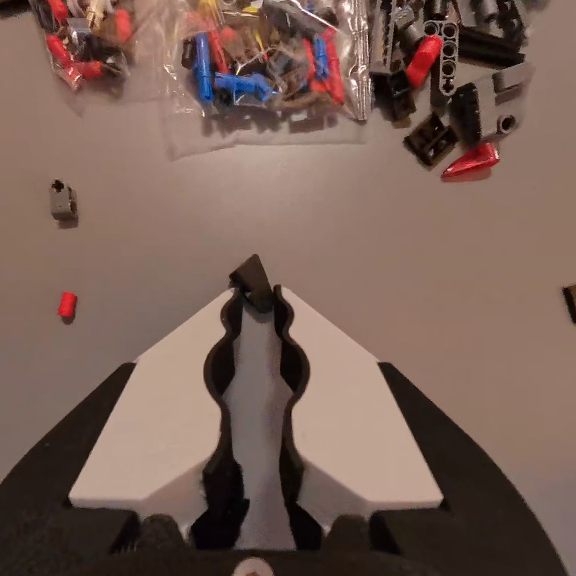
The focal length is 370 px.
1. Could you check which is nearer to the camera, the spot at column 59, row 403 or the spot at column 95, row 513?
spot at column 95, row 513
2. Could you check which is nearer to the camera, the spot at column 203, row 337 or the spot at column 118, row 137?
spot at column 203, row 337
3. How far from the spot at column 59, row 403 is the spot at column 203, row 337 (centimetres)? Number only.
8.9
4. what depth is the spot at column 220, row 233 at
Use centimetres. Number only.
15.9
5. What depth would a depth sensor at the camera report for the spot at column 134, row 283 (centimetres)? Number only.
15.2
